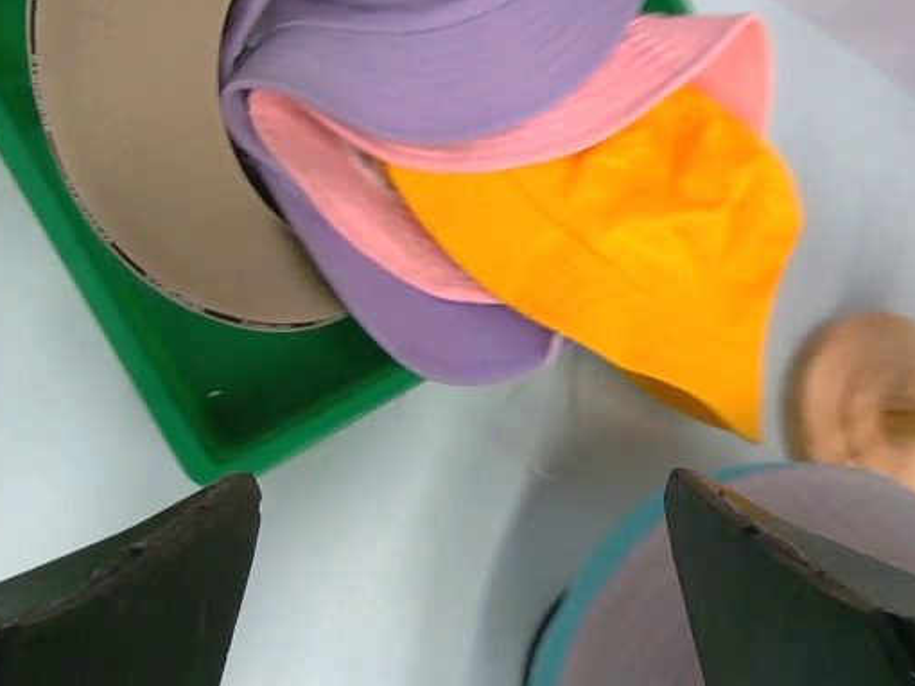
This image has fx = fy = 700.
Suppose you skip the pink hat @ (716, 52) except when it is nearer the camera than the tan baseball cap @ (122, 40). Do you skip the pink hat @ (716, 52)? yes
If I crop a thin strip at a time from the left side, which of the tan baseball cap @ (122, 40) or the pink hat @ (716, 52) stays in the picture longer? the pink hat
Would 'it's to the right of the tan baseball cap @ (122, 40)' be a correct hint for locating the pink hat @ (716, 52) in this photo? yes
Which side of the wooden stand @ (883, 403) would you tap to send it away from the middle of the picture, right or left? left
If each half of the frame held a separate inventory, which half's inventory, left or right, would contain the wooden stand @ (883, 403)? right
